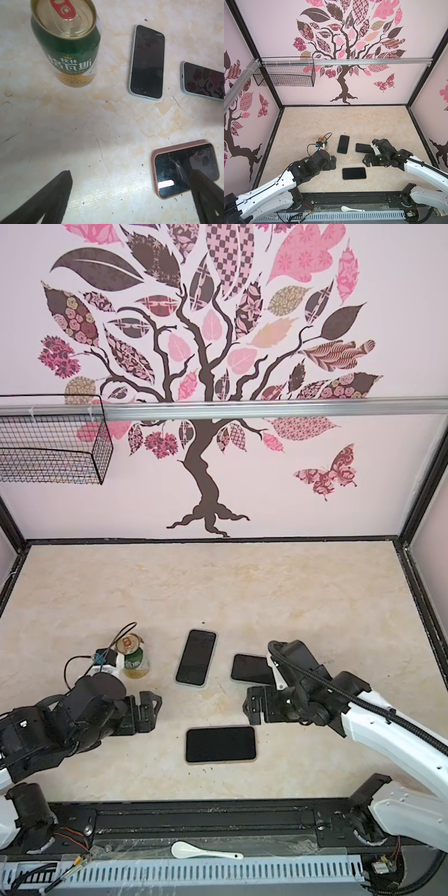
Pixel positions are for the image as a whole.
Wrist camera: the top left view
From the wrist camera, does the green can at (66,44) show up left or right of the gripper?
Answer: left
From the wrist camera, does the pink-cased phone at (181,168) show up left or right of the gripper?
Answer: right
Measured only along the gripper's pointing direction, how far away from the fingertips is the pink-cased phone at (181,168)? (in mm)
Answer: approx. 103 millimeters
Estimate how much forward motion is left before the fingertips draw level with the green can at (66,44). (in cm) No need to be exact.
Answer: approx. 6 centimeters
